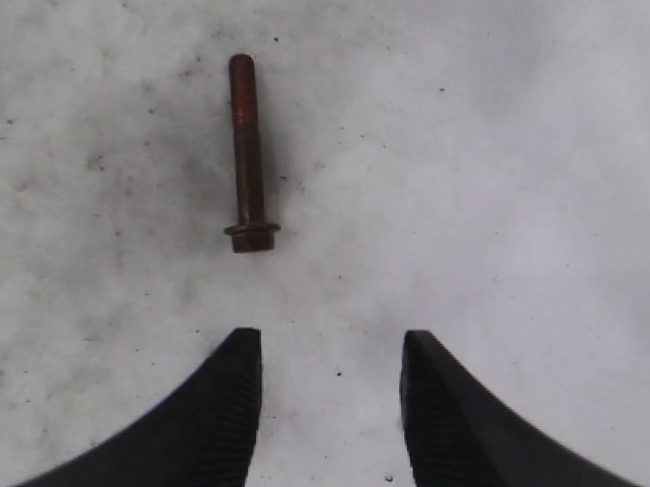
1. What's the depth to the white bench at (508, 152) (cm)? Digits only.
20.8
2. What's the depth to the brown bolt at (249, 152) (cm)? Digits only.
18.2
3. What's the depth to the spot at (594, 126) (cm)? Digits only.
21.5
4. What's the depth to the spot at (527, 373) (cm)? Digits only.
20.6
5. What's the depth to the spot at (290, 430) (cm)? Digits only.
18.9
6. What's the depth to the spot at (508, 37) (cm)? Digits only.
21.1
